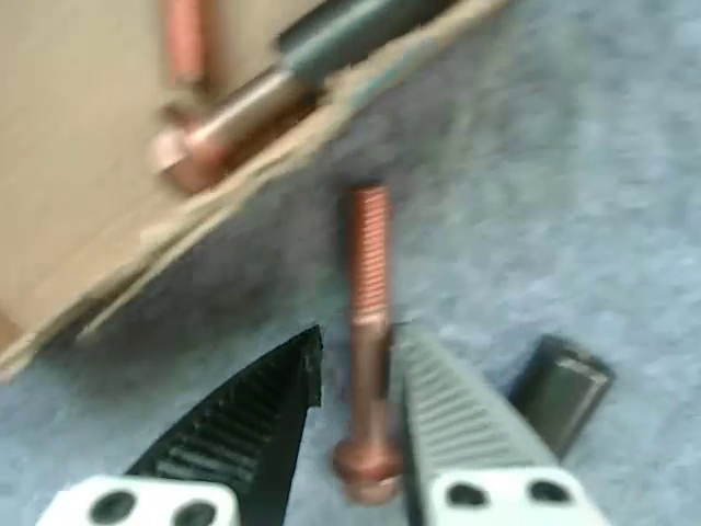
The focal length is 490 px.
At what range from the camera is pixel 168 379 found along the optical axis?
130mm

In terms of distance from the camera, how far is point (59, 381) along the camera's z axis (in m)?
0.133

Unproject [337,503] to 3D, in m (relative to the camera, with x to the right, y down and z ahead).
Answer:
(-0.004, 0.066, 0.136)

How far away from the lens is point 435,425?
3.55 inches

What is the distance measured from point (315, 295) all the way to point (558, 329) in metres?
0.059

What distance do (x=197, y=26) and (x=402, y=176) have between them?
0.053 m

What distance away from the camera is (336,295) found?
12.0 cm

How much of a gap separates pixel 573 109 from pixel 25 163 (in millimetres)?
125

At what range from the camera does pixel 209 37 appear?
10.7 centimetres

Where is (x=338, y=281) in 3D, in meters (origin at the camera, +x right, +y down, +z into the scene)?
(-0.003, 0.005, 0.119)

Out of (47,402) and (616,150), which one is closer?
(616,150)

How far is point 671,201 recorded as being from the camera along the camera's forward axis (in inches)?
4.28

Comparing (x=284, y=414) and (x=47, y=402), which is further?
(x=47, y=402)

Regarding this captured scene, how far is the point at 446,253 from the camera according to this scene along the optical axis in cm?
11.6

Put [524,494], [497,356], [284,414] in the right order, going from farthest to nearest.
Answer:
[497,356], [284,414], [524,494]

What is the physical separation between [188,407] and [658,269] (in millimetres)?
120

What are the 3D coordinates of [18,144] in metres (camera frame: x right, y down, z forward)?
(-0.078, -0.027, 0.116)

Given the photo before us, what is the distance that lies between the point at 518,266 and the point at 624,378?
0.039m

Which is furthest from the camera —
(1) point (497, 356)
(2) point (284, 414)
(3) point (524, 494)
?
(1) point (497, 356)

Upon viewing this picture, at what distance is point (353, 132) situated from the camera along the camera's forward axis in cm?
11.1

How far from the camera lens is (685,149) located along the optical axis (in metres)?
0.106

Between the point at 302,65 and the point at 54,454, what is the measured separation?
0.415ft

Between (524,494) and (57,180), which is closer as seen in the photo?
(524,494)
